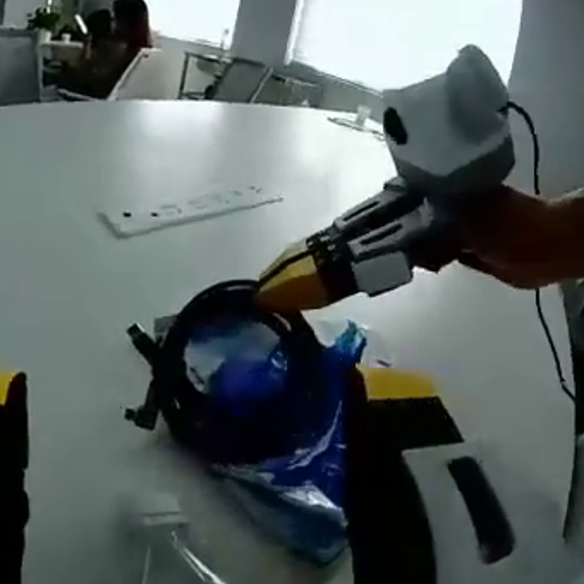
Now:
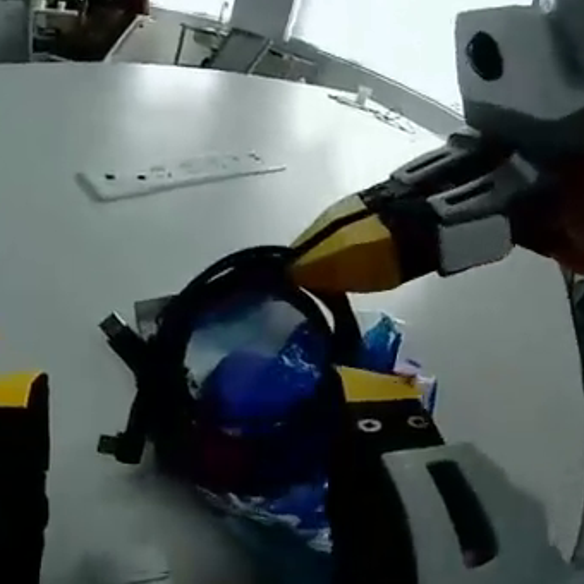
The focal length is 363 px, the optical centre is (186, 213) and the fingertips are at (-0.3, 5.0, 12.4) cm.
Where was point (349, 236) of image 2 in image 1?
[293, 271]
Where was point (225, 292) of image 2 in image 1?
[212, 314]
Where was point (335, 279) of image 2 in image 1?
[290, 301]
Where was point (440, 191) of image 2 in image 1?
[362, 234]
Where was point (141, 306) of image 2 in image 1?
[160, 321]
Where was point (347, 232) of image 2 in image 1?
[292, 268]
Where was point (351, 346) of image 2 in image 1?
[318, 345]
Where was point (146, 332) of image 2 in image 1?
[162, 339]
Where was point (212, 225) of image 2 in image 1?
[215, 254]
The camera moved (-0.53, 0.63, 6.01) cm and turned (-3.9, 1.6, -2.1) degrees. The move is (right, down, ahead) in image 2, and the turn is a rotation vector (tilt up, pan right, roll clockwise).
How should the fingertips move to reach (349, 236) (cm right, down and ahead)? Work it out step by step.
Match in image 1: (293, 271)
Lens distortion: too large to triangulate
Estimated depth ≈ 13.3 cm
Right of the camera ≈ 6.5 cm
Down from the camera ≈ 0.9 cm
Offset = (right, down, depth) − fingertips = (6.5, 0.9, 13.3) − (-0.3, 5.0, 12.4) = (6.8, -4.1, 0.9) cm
Between the fingers? no
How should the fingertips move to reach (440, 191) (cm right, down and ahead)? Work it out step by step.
Match in image 1: (362, 234)
Lens distortion: too large to triangulate
Estimated depth ≈ 13.6 cm
Right of the camera ≈ 11.6 cm
Down from the camera ≈ -1.0 cm
Offset = (right, down, depth) − fingertips = (11.6, -1.0, 13.6) − (-0.3, 5.0, 12.4) = (11.9, -6.0, 1.2) cm
Between the fingers? no
